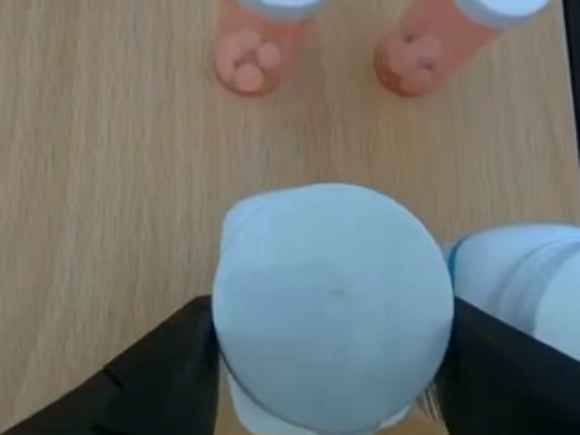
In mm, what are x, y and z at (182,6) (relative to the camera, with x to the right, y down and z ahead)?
(-34, -66, 184)

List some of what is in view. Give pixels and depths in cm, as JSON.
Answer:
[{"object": "large white bottle", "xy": [331, 313], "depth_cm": 9.1}]

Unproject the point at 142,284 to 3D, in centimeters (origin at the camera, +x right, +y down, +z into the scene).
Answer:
(-4.3, 2.0, 16.9)

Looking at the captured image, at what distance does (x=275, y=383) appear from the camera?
0.292ft

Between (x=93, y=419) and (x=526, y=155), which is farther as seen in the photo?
(x=526, y=155)

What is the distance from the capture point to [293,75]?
0.188 meters

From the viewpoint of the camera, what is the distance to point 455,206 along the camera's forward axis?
193 millimetres

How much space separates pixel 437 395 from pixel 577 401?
34 millimetres

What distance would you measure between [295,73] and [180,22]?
0.039m

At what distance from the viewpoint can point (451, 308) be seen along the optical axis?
93 mm

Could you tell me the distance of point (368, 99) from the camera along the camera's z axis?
192mm

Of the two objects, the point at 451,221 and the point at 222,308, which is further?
the point at 451,221

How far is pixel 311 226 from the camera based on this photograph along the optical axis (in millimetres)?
94

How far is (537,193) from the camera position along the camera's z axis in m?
0.200

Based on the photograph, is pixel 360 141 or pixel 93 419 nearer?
pixel 93 419

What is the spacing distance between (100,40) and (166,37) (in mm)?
20

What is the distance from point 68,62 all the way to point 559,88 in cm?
16.4

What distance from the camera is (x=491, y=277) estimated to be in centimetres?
11.9
